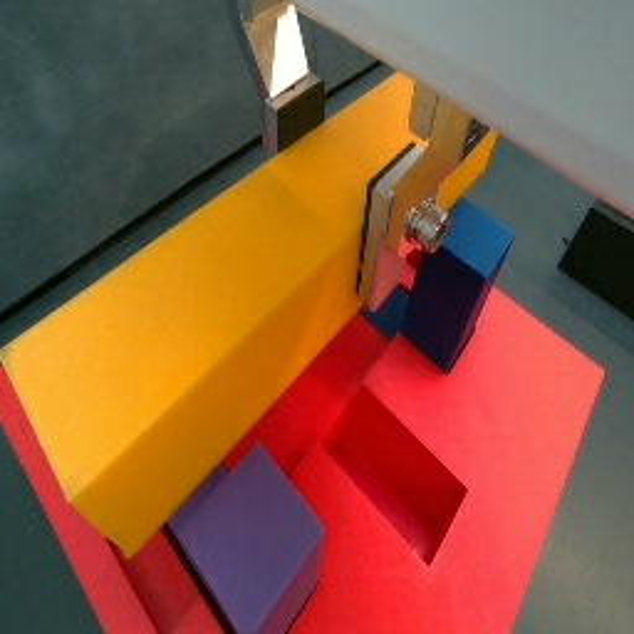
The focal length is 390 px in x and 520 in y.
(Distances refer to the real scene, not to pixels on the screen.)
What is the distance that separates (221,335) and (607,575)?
0.786 feet

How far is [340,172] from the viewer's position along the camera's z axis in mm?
129

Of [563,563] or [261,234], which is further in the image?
[563,563]

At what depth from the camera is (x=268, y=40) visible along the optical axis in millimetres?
119

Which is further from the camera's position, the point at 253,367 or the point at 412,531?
the point at 412,531

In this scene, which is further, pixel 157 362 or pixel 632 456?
pixel 632 456

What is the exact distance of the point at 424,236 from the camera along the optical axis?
104mm

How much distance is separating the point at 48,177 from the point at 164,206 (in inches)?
3.41

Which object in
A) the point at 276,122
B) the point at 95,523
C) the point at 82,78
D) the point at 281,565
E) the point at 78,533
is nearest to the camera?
the point at 95,523

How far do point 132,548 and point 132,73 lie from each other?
1.009ft

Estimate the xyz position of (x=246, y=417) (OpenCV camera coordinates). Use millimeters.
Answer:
(-18, 21, 114)

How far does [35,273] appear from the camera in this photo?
0.920 ft

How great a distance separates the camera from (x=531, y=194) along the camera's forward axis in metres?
0.37

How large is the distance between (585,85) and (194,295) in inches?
3.32

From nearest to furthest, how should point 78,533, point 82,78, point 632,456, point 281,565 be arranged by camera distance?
point 281,565
point 78,533
point 632,456
point 82,78

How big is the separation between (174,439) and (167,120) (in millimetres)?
298

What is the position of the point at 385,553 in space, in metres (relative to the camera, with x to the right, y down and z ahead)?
(0.031, 0.073, 0.160)

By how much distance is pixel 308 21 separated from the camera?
41.6 centimetres

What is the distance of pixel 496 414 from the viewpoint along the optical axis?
0.633 ft

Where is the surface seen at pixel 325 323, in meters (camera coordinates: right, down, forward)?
(0.005, 0.001, 0.128)

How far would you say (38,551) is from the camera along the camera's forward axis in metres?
0.20

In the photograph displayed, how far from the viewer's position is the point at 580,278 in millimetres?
315

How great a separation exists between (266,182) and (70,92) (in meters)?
0.25
